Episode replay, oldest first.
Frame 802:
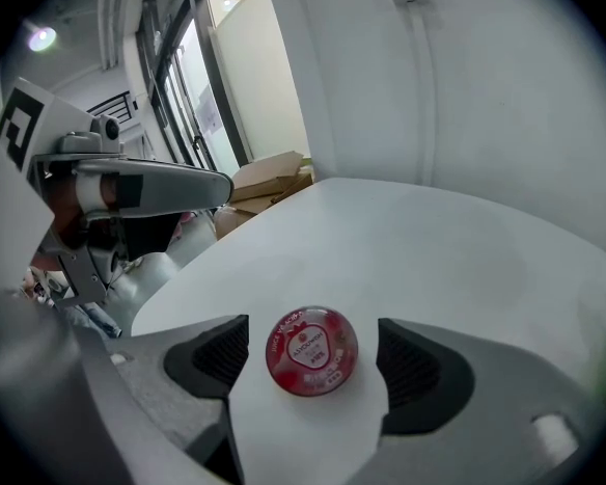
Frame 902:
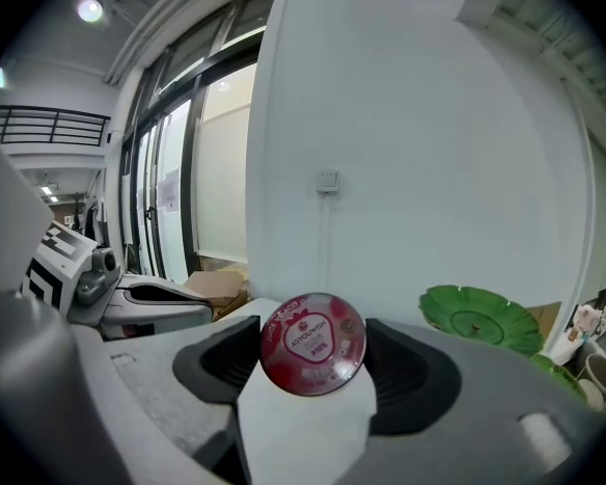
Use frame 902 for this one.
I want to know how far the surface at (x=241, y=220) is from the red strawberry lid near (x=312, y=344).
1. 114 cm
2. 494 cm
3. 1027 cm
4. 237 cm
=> 1
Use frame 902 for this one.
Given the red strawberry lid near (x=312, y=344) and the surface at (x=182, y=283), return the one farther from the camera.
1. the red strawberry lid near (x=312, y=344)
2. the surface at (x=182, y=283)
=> 2
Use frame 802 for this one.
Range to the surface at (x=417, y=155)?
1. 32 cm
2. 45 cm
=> 1
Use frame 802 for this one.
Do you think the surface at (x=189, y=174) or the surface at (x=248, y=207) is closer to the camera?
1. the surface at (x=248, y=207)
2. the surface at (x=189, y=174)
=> 2
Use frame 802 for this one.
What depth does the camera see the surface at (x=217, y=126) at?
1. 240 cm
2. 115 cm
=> 2
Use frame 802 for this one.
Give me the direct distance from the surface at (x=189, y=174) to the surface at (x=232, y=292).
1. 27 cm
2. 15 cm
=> 2
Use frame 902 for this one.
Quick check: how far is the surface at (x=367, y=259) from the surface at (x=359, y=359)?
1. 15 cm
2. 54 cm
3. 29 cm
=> 2
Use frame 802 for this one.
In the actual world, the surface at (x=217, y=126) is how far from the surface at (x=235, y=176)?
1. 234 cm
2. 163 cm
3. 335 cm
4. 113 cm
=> 4
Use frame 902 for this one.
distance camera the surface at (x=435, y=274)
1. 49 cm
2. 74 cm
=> 1
